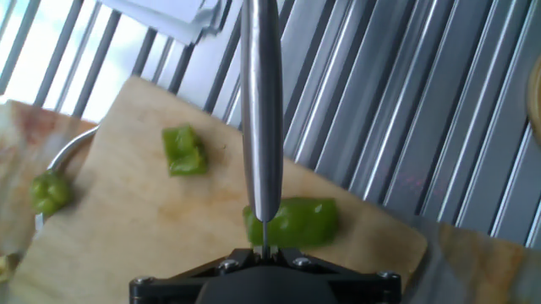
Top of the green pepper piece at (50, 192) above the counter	1.5 inches
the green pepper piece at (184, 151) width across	1.4 inches
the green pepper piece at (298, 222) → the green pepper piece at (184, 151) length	4.7 inches
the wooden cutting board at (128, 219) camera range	14.2 inches
